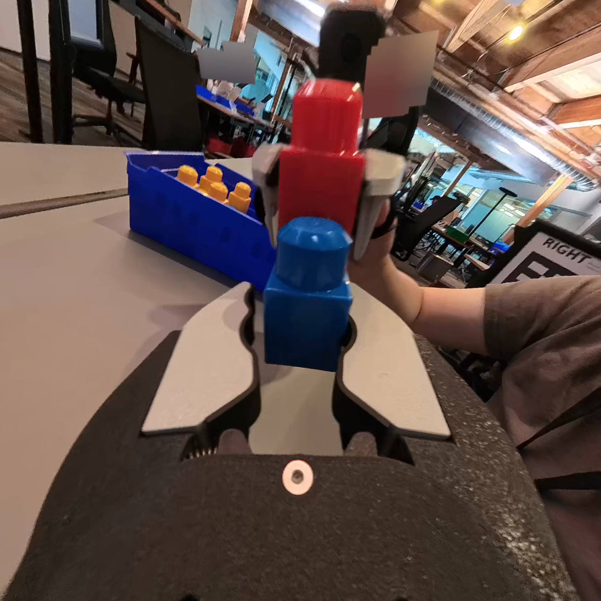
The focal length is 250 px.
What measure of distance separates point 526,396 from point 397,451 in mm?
382

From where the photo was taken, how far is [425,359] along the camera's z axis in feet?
0.27

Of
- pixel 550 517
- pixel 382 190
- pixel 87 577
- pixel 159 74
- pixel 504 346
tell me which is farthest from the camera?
pixel 159 74

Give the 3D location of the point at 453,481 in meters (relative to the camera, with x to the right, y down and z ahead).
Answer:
(0.032, 0.038, 0.053)

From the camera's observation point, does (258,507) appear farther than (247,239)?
No

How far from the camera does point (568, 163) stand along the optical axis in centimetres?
464.8

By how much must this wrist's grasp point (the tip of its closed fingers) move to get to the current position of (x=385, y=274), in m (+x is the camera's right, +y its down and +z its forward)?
(0.117, -0.027, 0.201)

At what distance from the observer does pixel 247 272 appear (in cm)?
37.5

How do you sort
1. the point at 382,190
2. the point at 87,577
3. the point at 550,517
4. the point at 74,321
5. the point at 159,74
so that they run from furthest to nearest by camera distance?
the point at 159,74
the point at 550,517
the point at 74,321
the point at 382,190
the point at 87,577

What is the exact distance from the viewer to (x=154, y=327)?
0.25m

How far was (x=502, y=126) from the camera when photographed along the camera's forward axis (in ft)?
15.28

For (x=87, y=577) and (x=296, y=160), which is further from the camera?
(x=296, y=160)

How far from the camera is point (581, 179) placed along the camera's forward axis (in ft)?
15.81

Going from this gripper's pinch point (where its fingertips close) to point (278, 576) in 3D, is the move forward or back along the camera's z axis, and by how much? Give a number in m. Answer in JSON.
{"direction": "back", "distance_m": 0.106}

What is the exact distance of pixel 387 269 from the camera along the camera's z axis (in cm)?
34.5

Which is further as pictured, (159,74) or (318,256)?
(159,74)

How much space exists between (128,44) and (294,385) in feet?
20.87

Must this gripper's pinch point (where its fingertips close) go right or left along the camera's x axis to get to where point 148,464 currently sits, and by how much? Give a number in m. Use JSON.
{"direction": "left", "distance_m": 0.032}

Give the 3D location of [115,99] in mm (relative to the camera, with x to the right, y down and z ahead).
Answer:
(-1653, -1804, 2259)

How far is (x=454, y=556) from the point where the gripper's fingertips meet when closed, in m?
0.12

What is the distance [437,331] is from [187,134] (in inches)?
58.02

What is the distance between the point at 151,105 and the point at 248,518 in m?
1.38

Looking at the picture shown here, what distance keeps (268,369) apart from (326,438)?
0.09 metres

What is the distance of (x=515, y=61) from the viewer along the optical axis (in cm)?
410.1

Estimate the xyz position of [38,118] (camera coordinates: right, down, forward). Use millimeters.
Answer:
(-1404, -975, 1354)

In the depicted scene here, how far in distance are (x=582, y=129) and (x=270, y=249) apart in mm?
7183

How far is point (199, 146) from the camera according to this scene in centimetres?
141.3
